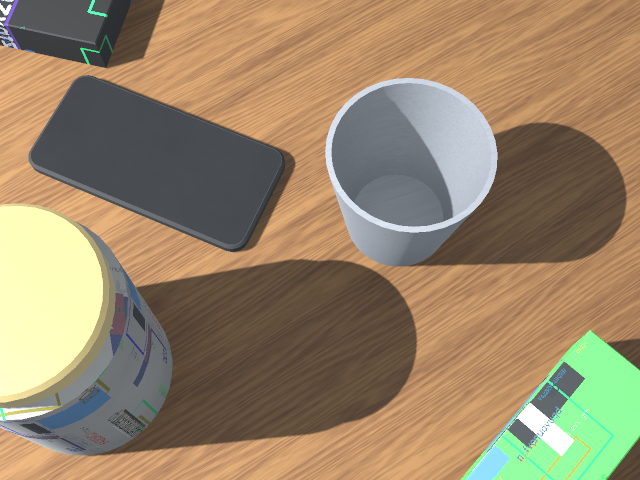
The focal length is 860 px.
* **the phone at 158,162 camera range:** 50.7 cm
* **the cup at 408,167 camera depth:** 50.1 cm
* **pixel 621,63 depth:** 54.1 cm
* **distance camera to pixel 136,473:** 45.2 cm
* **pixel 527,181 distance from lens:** 51.2 cm
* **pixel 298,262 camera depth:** 49.4 cm
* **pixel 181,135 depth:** 51.4 cm
